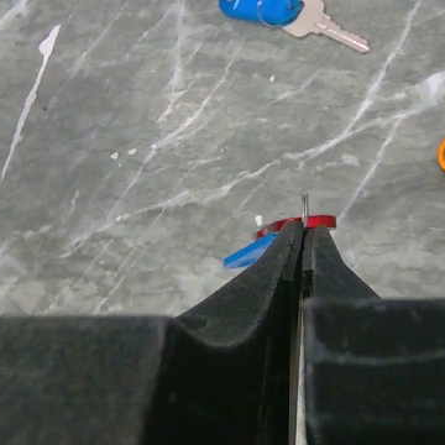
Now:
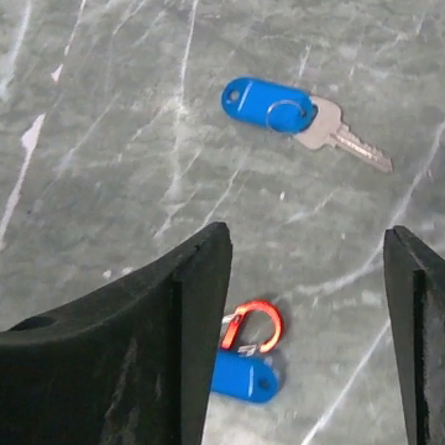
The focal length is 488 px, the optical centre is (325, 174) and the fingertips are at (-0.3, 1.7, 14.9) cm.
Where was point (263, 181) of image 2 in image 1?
[255, 68]
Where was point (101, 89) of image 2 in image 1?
[112, 0]
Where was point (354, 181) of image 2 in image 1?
[335, 62]
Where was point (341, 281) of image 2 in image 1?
[324, 146]
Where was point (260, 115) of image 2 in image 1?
[253, 11]
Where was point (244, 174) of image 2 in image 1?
[238, 63]
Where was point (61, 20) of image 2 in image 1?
out of view
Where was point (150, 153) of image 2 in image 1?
[154, 51]
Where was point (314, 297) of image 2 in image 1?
[300, 161]
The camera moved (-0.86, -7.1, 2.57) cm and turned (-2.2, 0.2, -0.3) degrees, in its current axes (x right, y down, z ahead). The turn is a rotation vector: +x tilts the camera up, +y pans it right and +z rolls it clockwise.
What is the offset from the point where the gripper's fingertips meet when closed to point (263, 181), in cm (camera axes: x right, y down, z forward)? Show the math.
Match in image 1: (255, 68)
Lens distortion: small
Without the rotation = (255, 68) rotated by (2.2, -0.2, 0.3) degrees = (253, 48)
Disparity in y = 48 − 181 = -133 px
Pixels from centre = 48 − 174 = -126 px
Depth = (focal length × move down − pixels from centre × move ahead) / disparity = (488 × (-7.1) − (-126) × 2.57) / (-133) = (-3464.8 − (-323.82)) / (-133) = -3140.98 / (-133) = 23.6 cm
Right of the camera = (x − centre x) × depth / focal length = (263 − 325) × 23.6 / 488 = -3.0 cm
Down from the camera = (y − centre y) × depth / focal length = (181 − 174) × 23.6 / 488 = 0.3 cm
Offset = (right, down, depth) − fingertips = (-3.0, 0.3, 23.6) − (-0.3, 1.7, 14.9) = (-2.7, -1.4, 8.7) cm
Would the fingertips close on that exact spot? no
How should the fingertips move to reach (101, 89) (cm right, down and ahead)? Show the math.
Match in image 1: (112, 0)
Lens distortion: small
Without the rotation = (112, 0) rotated by (2.2, -0.2, 0.3) degrees = (108, -23)
Disparity in y = -23 − 89 = -112 px
Pixels from centre = -23 − 174 = -197 px
Depth = (focal length × move down − pixels from centre × move ahead) / disparity = (488 × (-7.1) − (-197) × 2.57) / (-112) = (-3464.8 − (-506.29)) / (-112) = -2958.51 / (-112) = 26.4 cm
Right of the camera = (x − centre x) × depth / focal length = (101 − 325) × 26.4 / 488 = -12.1 cm
Down from the camera = (y − centre y) × depth / focal length = (89 − 174) × 26.4 / 488 = -4.6 cm
Offset = (right, down, depth) − fingertips = (-12.1, -4.6, 26.4) − (-0.3, 1.7, 14.9) = (-11.8, -6.3, 11.5) cm
Would the fingertips close on that exact spot? no
